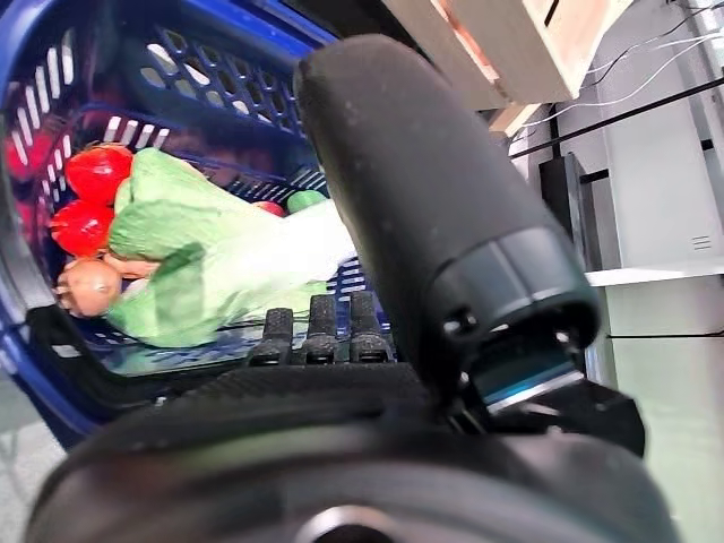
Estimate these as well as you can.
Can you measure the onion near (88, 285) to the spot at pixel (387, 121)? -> Somewhere around 14.8 in.
